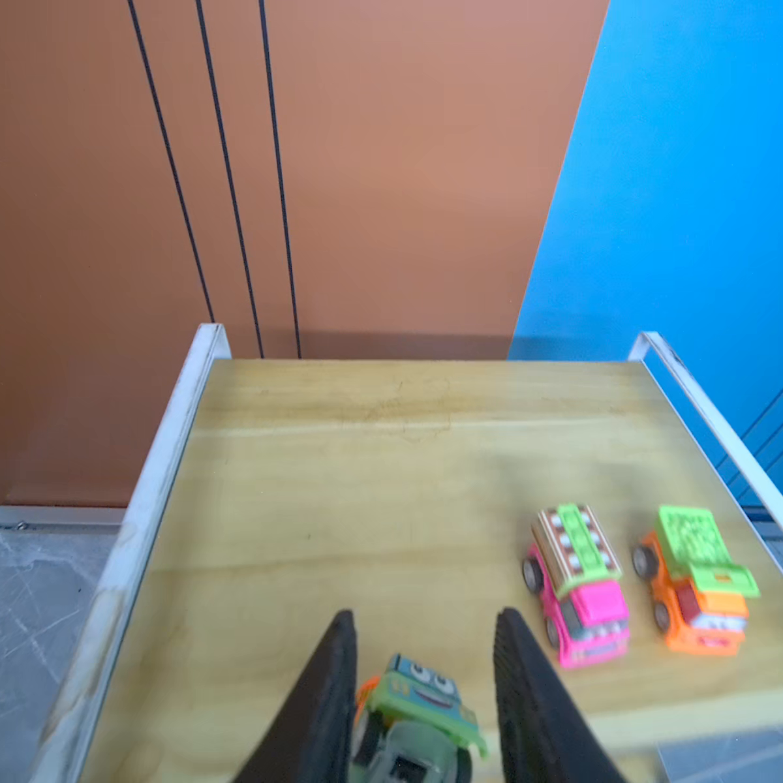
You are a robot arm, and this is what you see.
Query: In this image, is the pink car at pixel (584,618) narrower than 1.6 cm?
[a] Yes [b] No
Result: b
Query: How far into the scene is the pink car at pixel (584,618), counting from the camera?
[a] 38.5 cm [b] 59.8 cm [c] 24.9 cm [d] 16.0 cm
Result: d
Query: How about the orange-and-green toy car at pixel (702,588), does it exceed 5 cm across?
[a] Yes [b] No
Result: b
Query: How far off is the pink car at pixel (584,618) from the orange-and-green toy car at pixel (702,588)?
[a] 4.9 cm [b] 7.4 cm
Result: a
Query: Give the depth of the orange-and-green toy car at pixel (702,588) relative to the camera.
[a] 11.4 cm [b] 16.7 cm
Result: b
